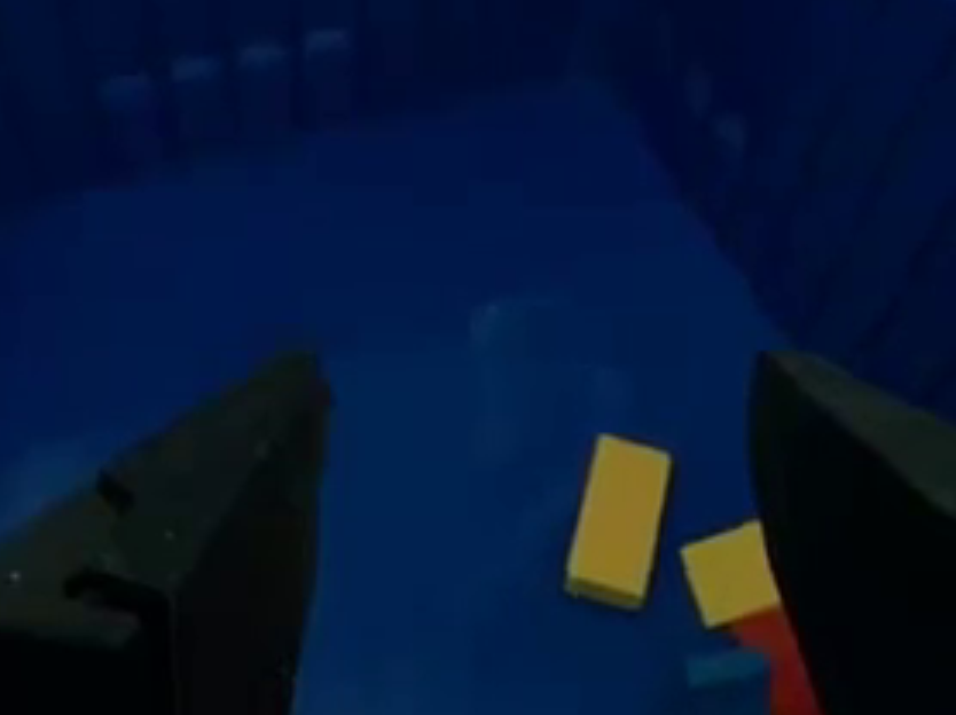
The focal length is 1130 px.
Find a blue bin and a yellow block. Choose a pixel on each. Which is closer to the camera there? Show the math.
Blue bin: pixel (438, 46), depth ≈ 55.2 cm
Yellow block: pixel (624, 496), depth ≈ 42.9 cm
Compare the depths: 42.9 < 55.2
Answer: yellow block
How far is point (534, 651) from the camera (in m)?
0.402
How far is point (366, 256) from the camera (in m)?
0.517
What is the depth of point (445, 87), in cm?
57.2
